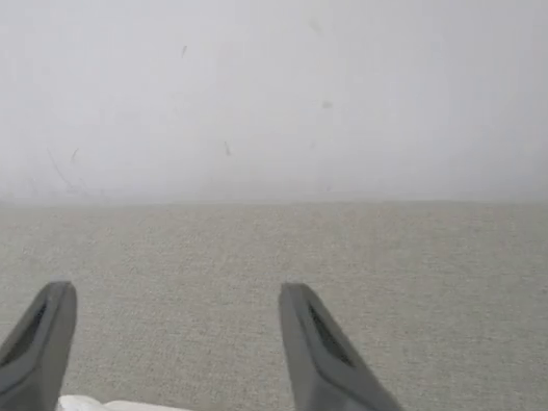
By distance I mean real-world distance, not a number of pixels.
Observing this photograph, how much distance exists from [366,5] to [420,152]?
6.83 inches

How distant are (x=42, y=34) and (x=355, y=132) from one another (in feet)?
1.26

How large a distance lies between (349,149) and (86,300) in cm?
34.9

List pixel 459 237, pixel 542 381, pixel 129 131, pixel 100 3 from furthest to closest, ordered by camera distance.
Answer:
1. pixel 129 131
2. pixel 100 3
3. pixel 459 237
4. pixel 542 381

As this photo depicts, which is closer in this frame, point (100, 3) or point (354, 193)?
point (100, 3)

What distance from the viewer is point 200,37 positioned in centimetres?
55.8

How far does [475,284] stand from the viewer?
0.38 m

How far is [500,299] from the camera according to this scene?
369mm

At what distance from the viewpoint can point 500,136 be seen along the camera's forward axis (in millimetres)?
579

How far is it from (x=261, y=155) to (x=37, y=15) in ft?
1.02

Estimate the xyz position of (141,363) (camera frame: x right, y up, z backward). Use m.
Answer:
(-0.091, -0.109, -0.339)

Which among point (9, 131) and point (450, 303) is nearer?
point (450, 303)

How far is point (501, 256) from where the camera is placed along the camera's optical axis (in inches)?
16.03

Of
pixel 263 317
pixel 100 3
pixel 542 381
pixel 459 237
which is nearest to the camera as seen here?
pixel 542 381

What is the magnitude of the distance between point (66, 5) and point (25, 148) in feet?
0.75

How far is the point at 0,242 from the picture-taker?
19.64 inches

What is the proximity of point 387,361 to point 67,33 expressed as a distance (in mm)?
497

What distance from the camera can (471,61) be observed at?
537 millimetres

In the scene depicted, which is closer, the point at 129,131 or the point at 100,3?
the point at 100,3

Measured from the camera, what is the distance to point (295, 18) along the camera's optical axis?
0.53 metres

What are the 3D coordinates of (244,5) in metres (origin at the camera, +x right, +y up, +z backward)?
(-0.032, 0.203, -0.532)

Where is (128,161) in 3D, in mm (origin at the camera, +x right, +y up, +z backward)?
(-198, 60, -675)

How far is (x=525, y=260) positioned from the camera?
0.40 m
